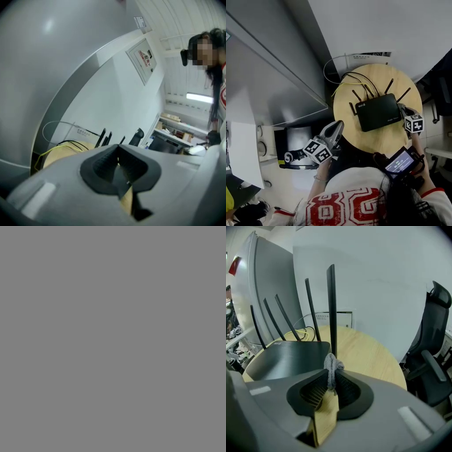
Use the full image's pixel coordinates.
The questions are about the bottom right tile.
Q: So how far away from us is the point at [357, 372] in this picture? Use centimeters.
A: About 15.7cm.
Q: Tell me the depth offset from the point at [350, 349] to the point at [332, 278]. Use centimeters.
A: About -15.2cm.
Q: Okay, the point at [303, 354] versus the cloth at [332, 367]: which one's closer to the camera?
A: The cloth at [332, 367].
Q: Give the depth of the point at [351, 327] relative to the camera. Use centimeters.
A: About 41.3cm.
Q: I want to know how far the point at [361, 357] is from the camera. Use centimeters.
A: About 19.8cm.
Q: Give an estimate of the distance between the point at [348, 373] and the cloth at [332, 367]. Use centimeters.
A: About 3.0cm.
